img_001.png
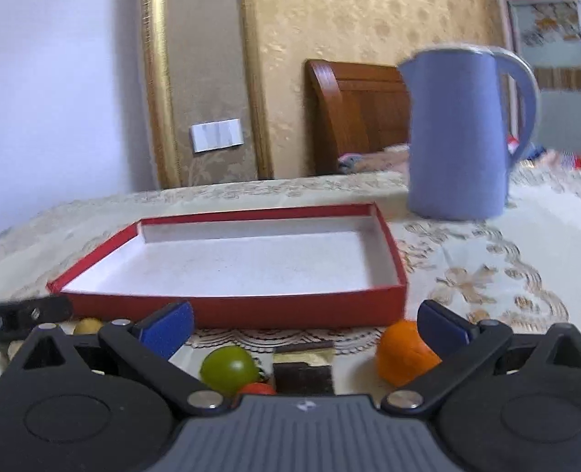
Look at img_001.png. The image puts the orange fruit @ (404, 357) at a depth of 17.0 cm.
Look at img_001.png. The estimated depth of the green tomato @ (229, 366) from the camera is 18.1 cm.
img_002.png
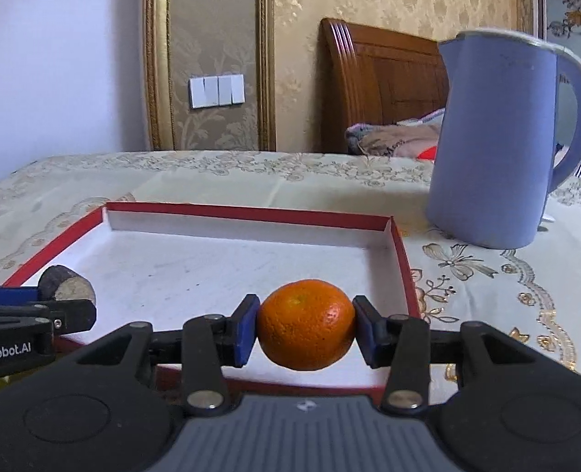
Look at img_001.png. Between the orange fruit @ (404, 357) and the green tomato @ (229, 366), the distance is 9.7 cm.
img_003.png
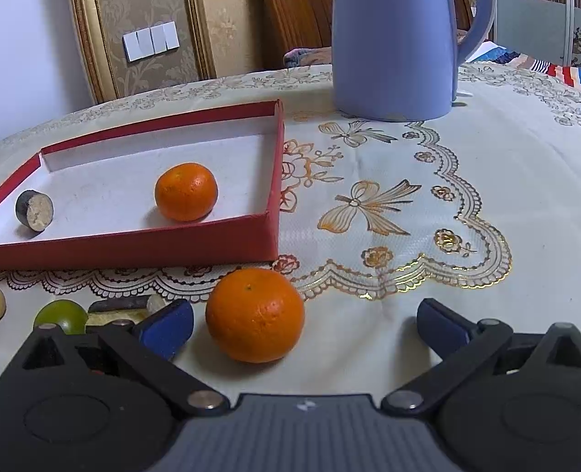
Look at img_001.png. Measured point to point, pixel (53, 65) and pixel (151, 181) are 53.5 cm apart.
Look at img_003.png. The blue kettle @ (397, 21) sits 28.1 cm from the camera.
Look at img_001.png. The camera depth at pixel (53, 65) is 77.7 cm.
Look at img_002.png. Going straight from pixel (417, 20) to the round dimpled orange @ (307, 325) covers 169.6 cm.
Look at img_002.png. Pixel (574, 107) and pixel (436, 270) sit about 343.5 cm from each other.
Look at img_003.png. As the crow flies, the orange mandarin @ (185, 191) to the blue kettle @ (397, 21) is 26.3 cm.
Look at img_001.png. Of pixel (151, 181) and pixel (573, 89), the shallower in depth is pixel (151, 181).
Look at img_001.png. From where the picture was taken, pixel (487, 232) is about 35.8 cm away.
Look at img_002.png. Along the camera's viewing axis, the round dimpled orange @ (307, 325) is 11.7 cm out.
